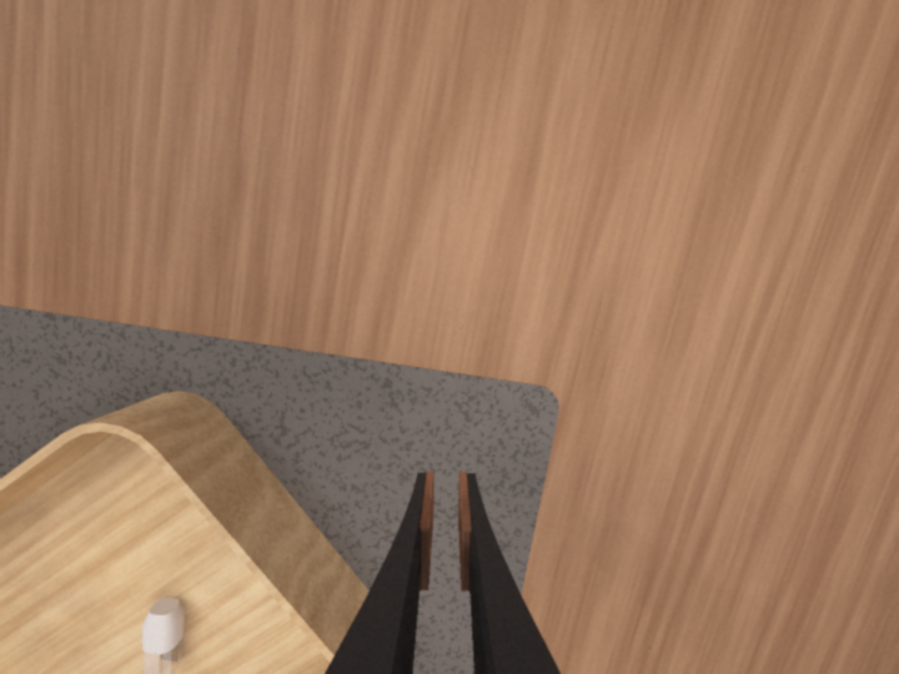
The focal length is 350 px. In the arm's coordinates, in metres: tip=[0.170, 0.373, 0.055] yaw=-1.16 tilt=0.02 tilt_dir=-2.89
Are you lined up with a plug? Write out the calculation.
Plug: pixel (164, 637)
Going straight down, the gripper lands at: (447, 422)
Error right in the picture ≈ -0.117 m
Error up in the picture ≈ -0.091 m
Picture right, in the arm's axes = (cos(yaw), sin(yaw)) = (cos(-1.16), sin(-1.16)) = (0.399, -0.917)
Picture up, in the arm's axes = (-sin(yaw), cos(yaw)) = (0.917, 0.399)
Move = error right × picture right + error up × picture up = -0.117 × (0.399, -0.917) + (-0.091) × (0.917, 0.399) = (-0.130, 0.071) m
Target = tip + move = (0.170, 0.373) + (-0.130, 0.071) = (0.040, 0.444) m
Length of the move = √((-0.130)² + 0.071²) = 0.148 m
Lined up (within 0.02 m)? 0.148 ≥ 0.02, so no
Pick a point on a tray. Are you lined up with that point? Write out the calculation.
Tray: pixel (152, 546)
Going straight down, the gripper lands at: (447, 422)
Error right in the picture ≈ -0.128 m
Error up in the picture ≈ -0.058 m
Picture right, in the arm's axes = (cos(yaw), sin(yaw)) = (cos(-1.16), sin(-1.16)) = (0.399, -0.917)
Picture up, in the arm's axes = (-sin(yaw), cos(yaw)) = (0.917, 0.399)
Move = error right × picture right + error up × picture up = -0.128 × (0.399, -0.917) + (-0.058) × (0.917, 0.399) = (-0.104, 0.094) m
Target = tip + move = (0.170, 0.373) + (-0.104, 0.094) = (0.066, 0.467) m
Length of the move = √((-0.104)² + 0.094²) = 0.140 m
Lined up (within 0.02 m)? 0.140 ≥ 0.02, so no
